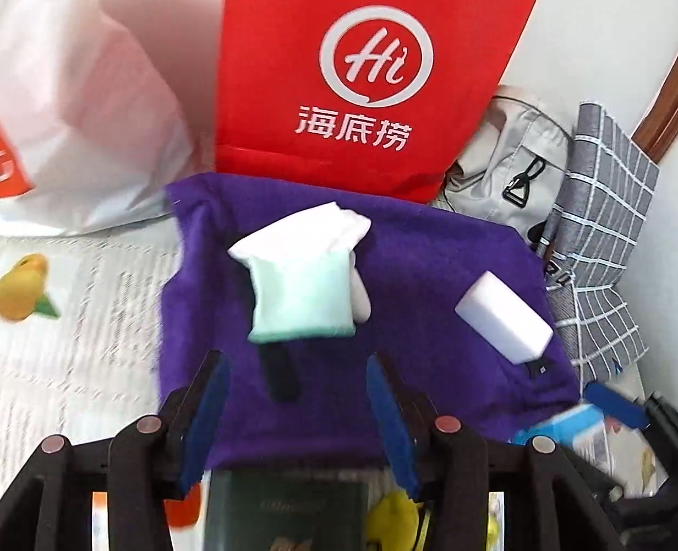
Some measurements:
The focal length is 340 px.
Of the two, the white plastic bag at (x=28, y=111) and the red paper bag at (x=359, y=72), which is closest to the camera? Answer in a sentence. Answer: Comparing how far the white plastic bag at (x=28, y=111) and the red paper bag at (x=359, y=72) are from the camera, the nearer is the white plastic bag.
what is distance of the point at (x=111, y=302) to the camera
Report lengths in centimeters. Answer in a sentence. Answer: The estimated depth of the point at (x=111, y=302) from the camera is 20.9 cm.
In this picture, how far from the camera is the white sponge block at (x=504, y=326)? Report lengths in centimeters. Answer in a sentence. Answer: The white sponge block at (x=504, y=326) appears at a camera distance of 25.2 cm.
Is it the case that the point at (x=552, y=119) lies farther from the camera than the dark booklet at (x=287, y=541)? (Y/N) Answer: Y
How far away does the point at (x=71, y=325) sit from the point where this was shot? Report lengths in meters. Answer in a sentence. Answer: In this image, the depth of the point at (x=71, y=325) is roughly 0.188 m.
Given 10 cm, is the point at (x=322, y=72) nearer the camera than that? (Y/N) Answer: N
